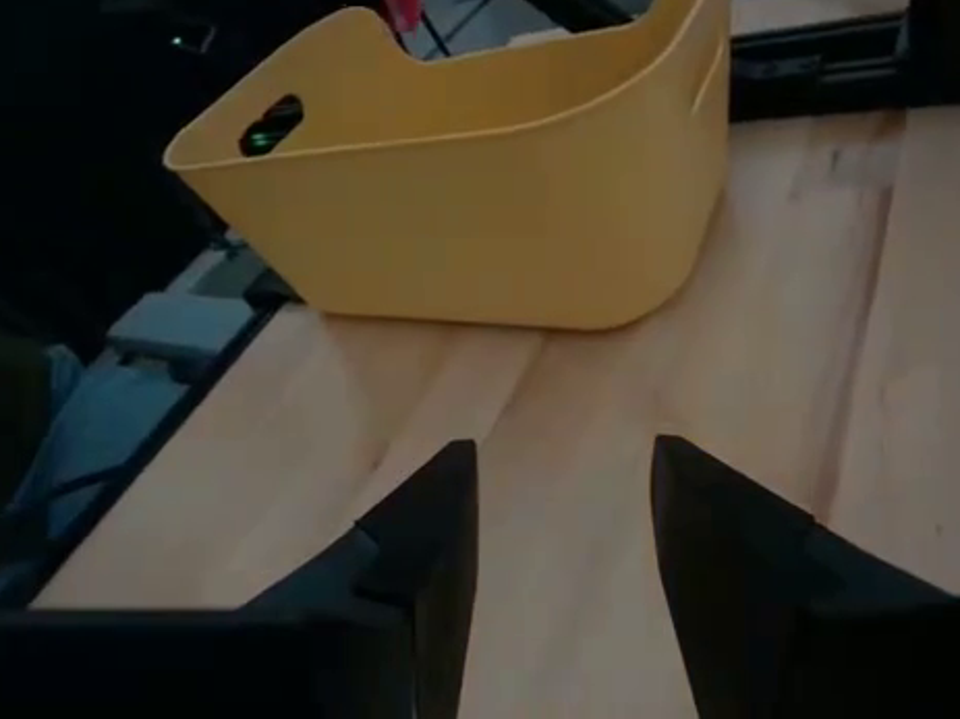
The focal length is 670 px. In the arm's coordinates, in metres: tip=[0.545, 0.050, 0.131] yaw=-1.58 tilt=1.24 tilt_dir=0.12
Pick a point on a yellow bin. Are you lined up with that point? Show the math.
Yellow bin: pixel (486, 189)
Spot straight below the gripper: below the picture
Offset right in the picture ≈ -0.022 m
Offset up in the picture ≈ 0.163 m
Picture right, in the arm's axes = (cos(yaw), sin(yaw)) = (cos(-1.58), sin(-1.58)) = (-0.009, -1.000)
Picture up, in the arm's axes = (-sin(yaw), cos(yaw)) = (1.000, -0.009)
Move = offset right × picture right + offset up × picture up = -0.022 × (-0.009, -1.000) + 0.163 × (1.000, -0.009) = (0.163, 0.021) m
Target = tip + move = (0.545, 0.050) + (0.163, 0.021) = (0.708, 0.071) m
Length of the move = √(0.163² + 0.021²) = 0.164 m
Lined up (within 0.02 m)? 0.164 ≥ 0.02, so no
